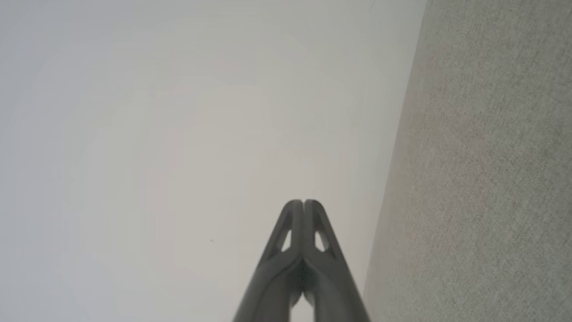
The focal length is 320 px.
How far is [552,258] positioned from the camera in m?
0.148

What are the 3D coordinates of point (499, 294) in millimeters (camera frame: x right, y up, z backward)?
(128, -80, -188)

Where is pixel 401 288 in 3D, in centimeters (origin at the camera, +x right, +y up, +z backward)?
(13.1, -14.6, -36.6)

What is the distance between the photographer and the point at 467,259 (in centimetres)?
22.4

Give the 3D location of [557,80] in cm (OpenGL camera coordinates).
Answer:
(12.8, 3.8, -14.3)

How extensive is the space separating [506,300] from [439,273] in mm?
83

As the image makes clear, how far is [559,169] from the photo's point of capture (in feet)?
0.470

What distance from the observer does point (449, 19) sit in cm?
25.9

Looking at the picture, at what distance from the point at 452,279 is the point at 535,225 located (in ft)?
0.341

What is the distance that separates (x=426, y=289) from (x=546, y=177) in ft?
0.588

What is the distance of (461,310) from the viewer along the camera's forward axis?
23.2 cm

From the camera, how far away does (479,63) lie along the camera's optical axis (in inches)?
8.31

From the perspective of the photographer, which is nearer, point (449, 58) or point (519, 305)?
point (519, 305)

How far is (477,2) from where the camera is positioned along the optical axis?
215 mm

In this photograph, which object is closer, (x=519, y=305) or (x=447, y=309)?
(x=519, y=305)

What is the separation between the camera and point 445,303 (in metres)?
0.256

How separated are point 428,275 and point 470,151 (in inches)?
5.13

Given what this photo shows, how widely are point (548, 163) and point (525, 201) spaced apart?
1.03 inches

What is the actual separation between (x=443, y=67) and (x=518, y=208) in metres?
0.142

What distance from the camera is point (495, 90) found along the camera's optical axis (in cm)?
19.2

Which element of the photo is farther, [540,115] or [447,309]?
[447,309]
